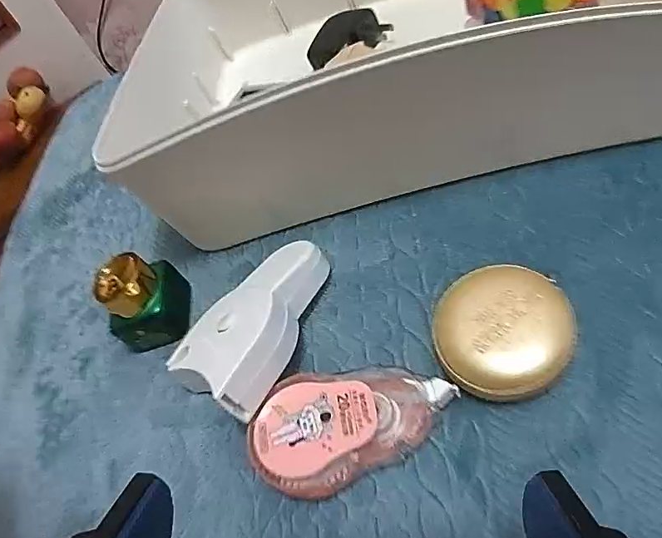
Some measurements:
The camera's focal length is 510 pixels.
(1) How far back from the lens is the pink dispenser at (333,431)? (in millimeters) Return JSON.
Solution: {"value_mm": 172}
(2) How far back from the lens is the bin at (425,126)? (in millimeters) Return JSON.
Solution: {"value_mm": 209}
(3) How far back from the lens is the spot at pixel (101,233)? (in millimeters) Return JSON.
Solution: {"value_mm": 329}
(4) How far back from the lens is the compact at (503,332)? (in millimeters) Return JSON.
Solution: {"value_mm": 171}
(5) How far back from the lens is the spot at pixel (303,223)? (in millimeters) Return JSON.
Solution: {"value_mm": 257}
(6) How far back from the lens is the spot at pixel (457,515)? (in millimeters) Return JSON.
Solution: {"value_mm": 155}
